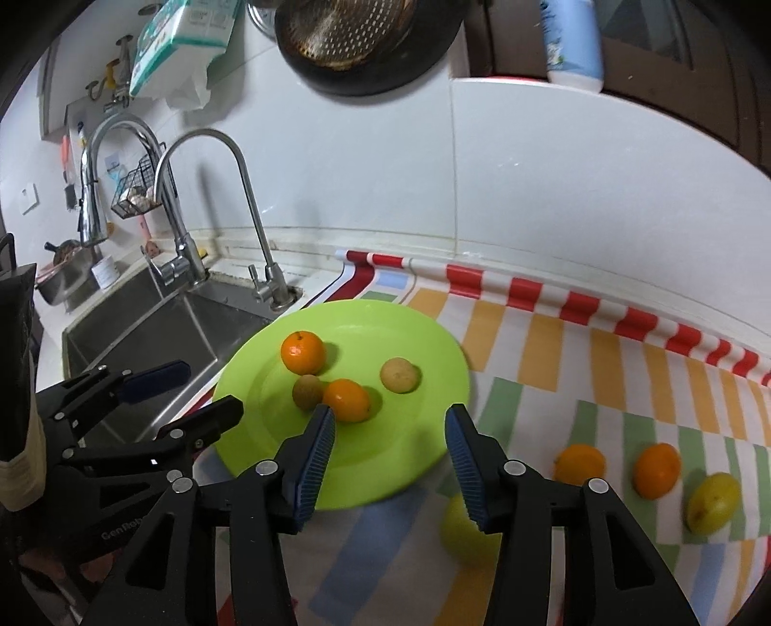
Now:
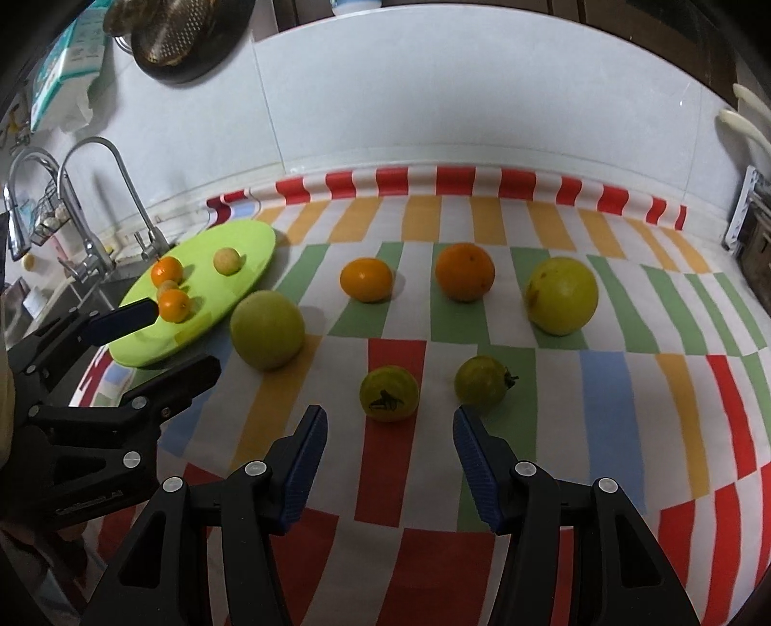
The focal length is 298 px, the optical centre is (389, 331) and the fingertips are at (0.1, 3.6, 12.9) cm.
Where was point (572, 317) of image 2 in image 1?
[717, 525]
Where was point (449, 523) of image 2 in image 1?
out of view
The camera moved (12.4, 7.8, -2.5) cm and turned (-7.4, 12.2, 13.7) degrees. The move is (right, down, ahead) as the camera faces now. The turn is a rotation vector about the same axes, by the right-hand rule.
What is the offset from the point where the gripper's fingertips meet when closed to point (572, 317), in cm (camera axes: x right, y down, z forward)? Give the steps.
In image 1: (717, 525)
Lens distortion: too large to triangulate
Estimated depth ≈ 15.1 cm
Right of the camera ≈ 10.7 cm
Down from the camera ≈ -0.8 cm
Offset = (right, down, depth) - fingertips = (10.7, -0.8, 15.1) - (0.1, 3.6, 12.9) = (10.6, -4.4, 2.2) cm
Between the fingers? no
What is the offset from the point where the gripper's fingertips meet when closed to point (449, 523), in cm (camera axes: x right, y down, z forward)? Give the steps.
In image 1: out of view, so can't triangulate
Estimated depth ≈ 11.4 cm
Right of the camera ≈ 2.7 cm
Down from the camera ≈ 8.8 cm
Offset = (right, down, depth) - fingertips = (2.7, 8.8, 11.4) - (0.1, 3.6, 12.9) = (2.6, 5.2, -1.5) cm
Between the fingers? no
